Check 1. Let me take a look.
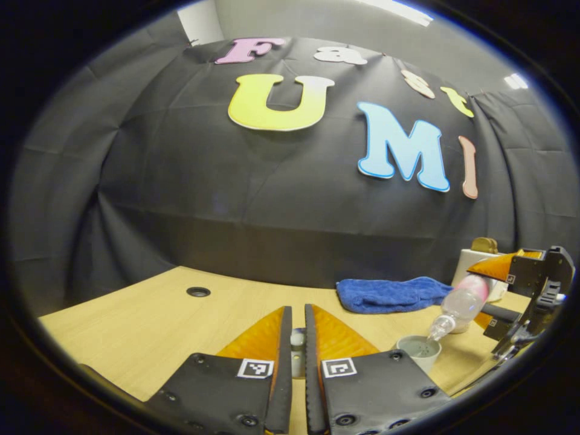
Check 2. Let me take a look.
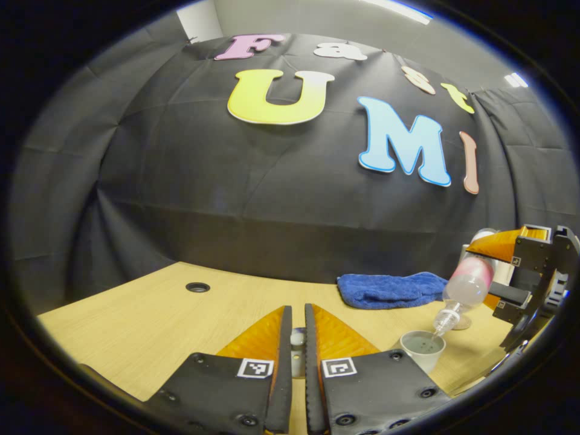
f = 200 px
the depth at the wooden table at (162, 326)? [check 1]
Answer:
I'd say 203 millimeters.
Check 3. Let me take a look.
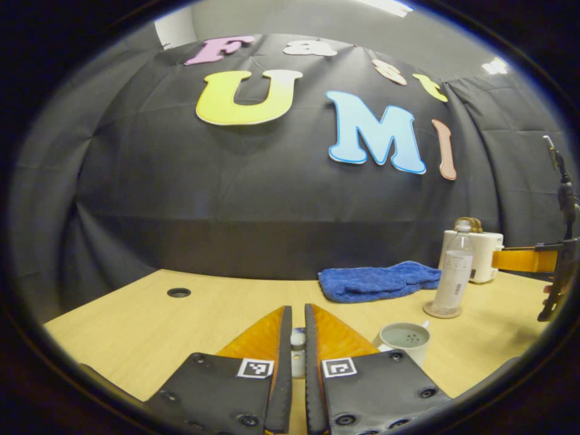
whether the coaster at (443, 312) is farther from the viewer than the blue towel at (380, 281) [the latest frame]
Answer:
nope
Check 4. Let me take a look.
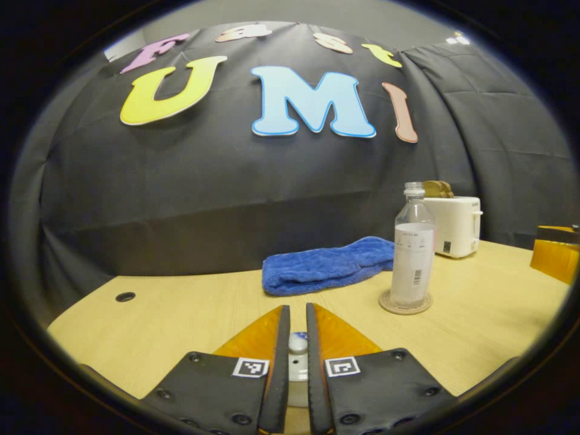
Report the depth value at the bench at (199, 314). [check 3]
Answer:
I'd say 275 millimeters.
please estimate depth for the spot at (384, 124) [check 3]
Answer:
Somewhere near 544 millimeters.
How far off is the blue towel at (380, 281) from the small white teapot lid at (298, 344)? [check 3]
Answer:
It comes to 422 millimeters.
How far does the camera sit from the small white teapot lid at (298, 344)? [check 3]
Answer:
Maybe 78 millimeters.
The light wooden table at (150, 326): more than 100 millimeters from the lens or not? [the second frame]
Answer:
yep
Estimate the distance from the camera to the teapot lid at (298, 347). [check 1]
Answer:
About 78 millimeters.
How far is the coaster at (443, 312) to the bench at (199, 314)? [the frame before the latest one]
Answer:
Estimated: 457 millimeters.
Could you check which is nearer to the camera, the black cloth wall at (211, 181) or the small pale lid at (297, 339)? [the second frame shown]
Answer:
The small pale lid is the nearer one.
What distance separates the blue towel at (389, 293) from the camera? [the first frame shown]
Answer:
Maybe 418 millimeters.
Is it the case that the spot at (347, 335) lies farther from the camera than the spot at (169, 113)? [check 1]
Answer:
nope
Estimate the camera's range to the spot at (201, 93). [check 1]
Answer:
Somewhere near 507 millimeters.
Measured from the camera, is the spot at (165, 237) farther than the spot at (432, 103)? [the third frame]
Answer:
nope
